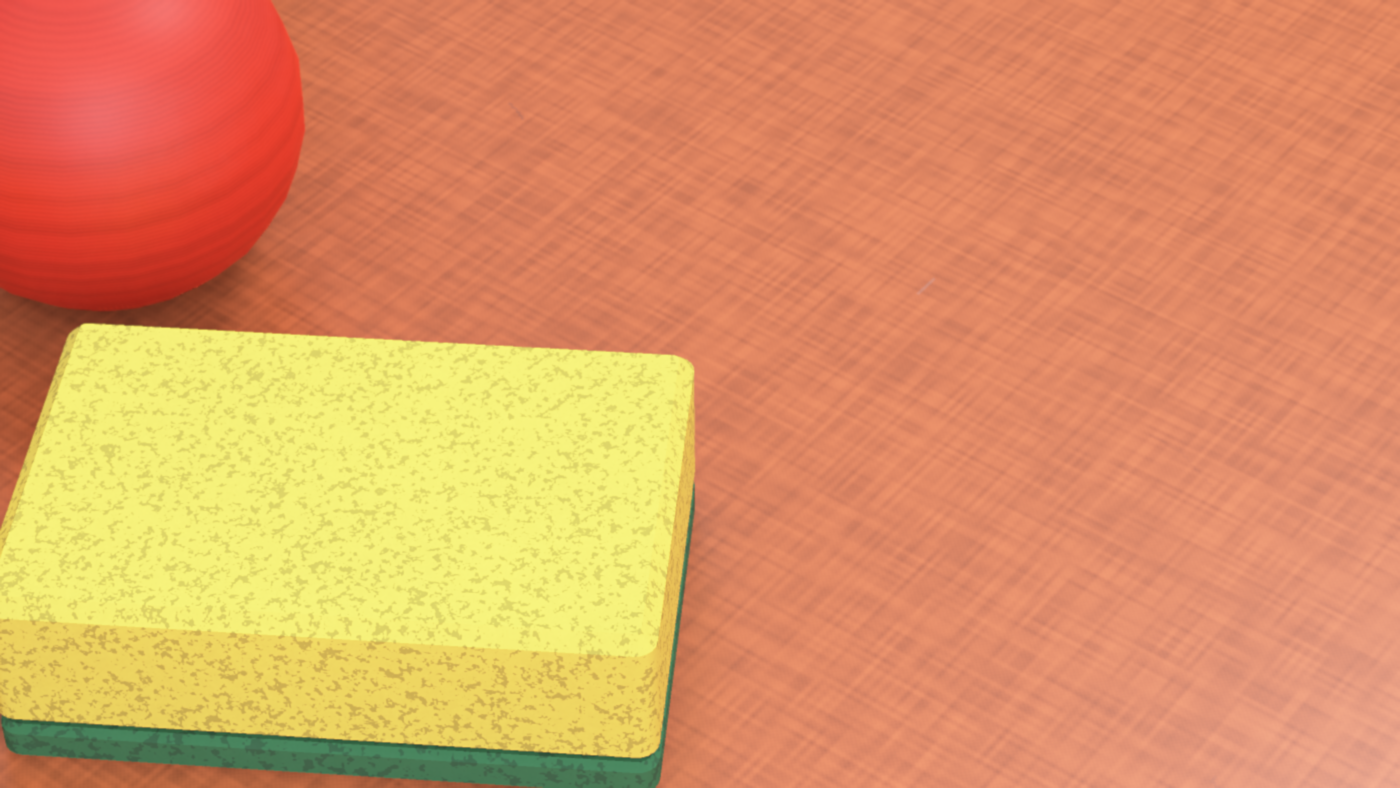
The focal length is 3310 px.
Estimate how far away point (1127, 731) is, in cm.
43.6
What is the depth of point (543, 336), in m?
0.49
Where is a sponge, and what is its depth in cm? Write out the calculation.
Location: (350, 558)
Edges: (333, 774), (357, 338)
Apparent size = sqrt((357 - 333)**2 + (774 - 338)**2) = 437 px
Physical size ~ 6.1 cm
Distance = focal length * physical size / apparent size = 3310 * 6.1 / 437 = 46.2 cm
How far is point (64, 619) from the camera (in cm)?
41.5
